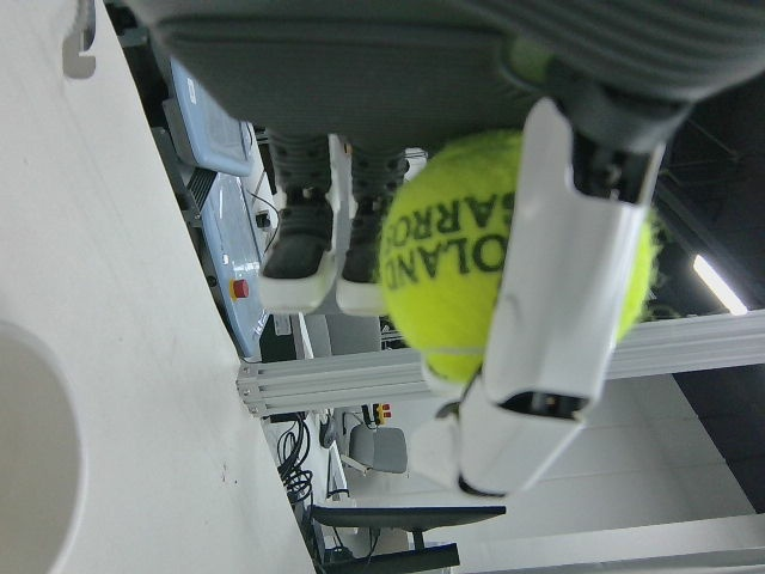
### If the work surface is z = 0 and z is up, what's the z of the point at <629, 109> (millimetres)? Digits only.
255

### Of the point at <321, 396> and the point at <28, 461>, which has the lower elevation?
point at <28, 461>

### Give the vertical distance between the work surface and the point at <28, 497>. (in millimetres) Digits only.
76

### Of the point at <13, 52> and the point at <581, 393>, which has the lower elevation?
point at <13, 52>

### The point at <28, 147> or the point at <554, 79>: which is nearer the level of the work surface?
point at <28, 147>

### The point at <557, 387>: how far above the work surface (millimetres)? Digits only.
246

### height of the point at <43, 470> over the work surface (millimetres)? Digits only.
82

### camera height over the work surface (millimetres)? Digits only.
227

